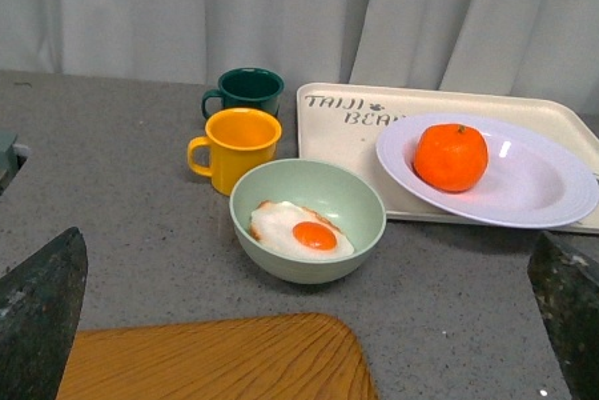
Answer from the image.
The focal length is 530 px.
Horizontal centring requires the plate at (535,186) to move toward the left.
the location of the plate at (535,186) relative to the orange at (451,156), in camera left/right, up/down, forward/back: 112 millimetres to the right, 33 millimetres down and 49 millimetres forward
